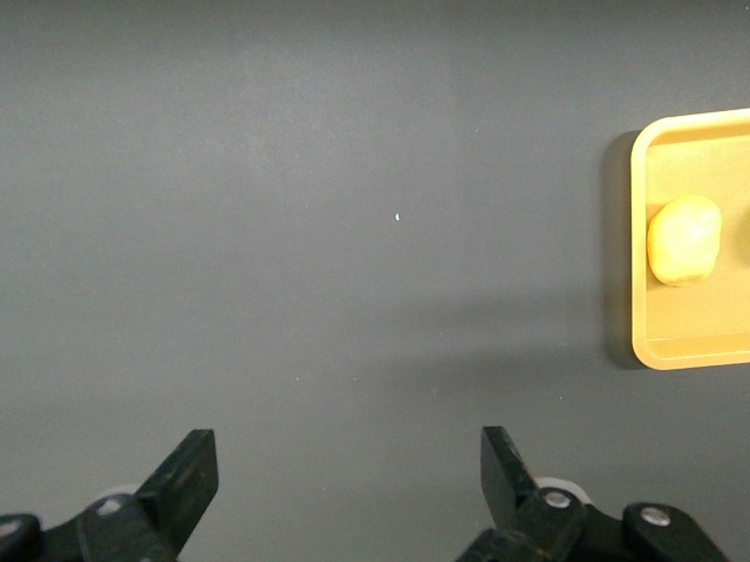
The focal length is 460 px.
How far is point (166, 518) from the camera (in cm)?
11.7
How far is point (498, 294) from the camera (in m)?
0.506
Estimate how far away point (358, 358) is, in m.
0.523
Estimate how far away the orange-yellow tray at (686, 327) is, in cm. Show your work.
Real size ≈ 26.1 cm
Edges: (690, 116), (690, 367)
Apparent size = 367 - 116 = 251 px
Distance = focal length · real size / apparent size = 460 · 26.1 / 251 = 47.8 cm
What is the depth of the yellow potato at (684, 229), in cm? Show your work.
Real size ≈ 8.9 cm
Edges: (684, 196), (684, 285)
Apparent size = 285 - 196 = 89 px
Distance = focal length · real size / apparent size = 460 · 8.9 / 89 = 46.0 cm
